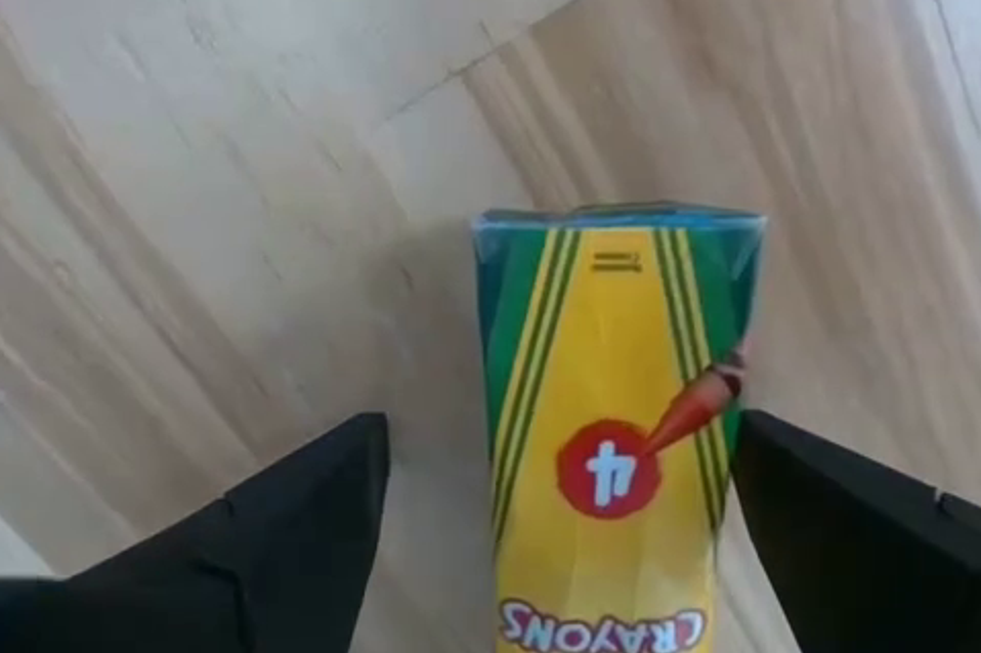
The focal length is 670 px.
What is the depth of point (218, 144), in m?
0.09
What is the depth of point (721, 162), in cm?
9.6
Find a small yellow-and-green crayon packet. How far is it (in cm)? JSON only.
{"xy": [609, 363], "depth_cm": 8.2}
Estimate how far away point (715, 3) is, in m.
0.09
